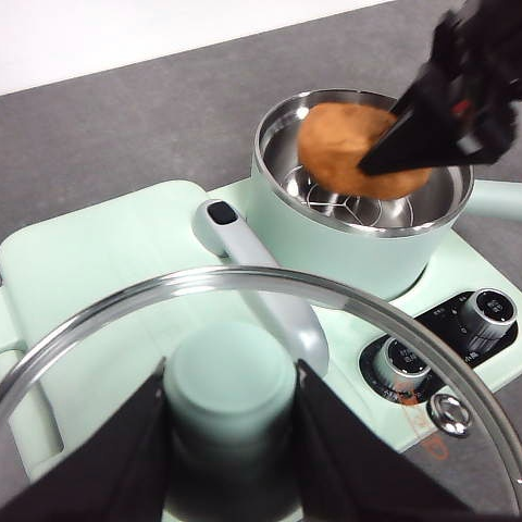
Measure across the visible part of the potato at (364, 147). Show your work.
Actual size ≈ 6.8 cm
Endpoints: (359, 197), (370, 105)
Size in the image = √((370 − 359)² + (197 − 105)²) = 93 px
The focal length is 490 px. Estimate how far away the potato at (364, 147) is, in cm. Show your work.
Depth = focal length × actual size / size in the image = 490 × 6.8 / 93 = 35.8 cm
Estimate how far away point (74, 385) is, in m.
0.292
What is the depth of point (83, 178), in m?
0.526
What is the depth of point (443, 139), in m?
0.301
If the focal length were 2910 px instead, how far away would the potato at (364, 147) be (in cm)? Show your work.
Depth = focal length × actual size / size in the image = 2910 × 6.8 / 93 = 212.8 cm
